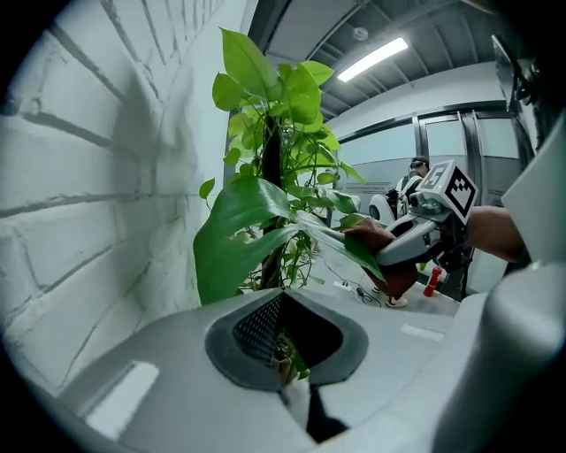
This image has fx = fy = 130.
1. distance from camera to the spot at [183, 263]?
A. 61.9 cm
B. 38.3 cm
B
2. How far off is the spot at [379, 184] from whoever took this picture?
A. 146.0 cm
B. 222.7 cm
B
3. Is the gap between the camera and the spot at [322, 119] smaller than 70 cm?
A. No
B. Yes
B
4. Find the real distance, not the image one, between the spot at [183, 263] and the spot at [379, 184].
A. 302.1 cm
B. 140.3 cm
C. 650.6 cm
A
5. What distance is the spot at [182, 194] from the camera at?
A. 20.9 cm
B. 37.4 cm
B
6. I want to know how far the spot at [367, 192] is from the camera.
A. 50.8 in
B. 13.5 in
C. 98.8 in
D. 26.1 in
C
